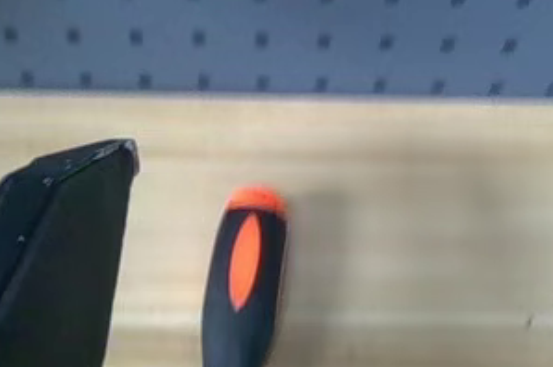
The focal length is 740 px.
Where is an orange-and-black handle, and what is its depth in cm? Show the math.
Pixel: (240, 310)
Opposite edges: (203, 318), (273, 328)
Apparent size = sqrt((273 - 203)**2 + (328 - 318)**2) = 71 px
Actual size ~ 2.3 cm
Depth = focal length * actual size / apparent size = 740 * 2.3 / 71 = 24.0 cm
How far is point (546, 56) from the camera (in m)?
0.312
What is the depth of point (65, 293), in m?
0.077
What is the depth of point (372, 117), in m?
0.301
